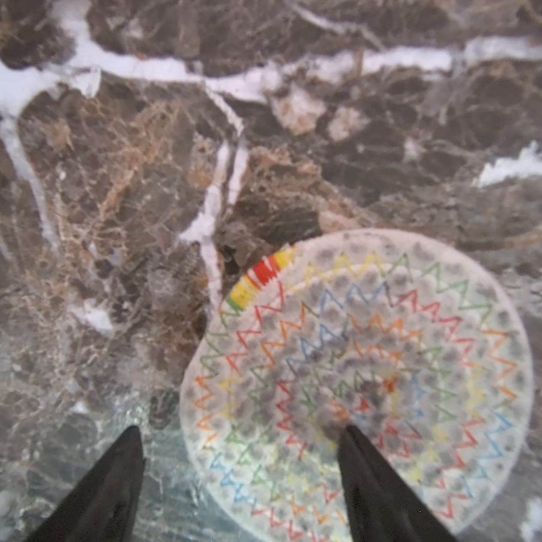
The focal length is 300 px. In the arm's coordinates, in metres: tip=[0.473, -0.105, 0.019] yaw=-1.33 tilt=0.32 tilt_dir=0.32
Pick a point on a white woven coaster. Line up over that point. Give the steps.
White woven coaster: at (356, 376)
Where the gripper would land: (236, 440)
Gap right in the image: about 0.036 m
Gap up in the image: about 0.021 m
Image right, in the arm's axes = (cos(yaw), sin(yaw)) = (cos(-1.33), sin(-1.33)) = (0.238, -0.971)
Image up, in the arm's axes = (-sin(yaw), cos(yaw)) = (0.971, 0.238)
Move = gap right * image right + gap up * image up = 0.036 * (0.238, -0.971) + 0.021 * (0.971, 0.238) = (0.029, -0.030) m
Goal = tip + move = (0.473, -0.105) + (0.029, -0.030) = (0.502, -0.135) m
Distance to move = sqrt(0.029^2 + (-0.030)^2) = 0.042 m
Lined up to begin with (within 0.02 m)? 0.042 >= 0.02, so no
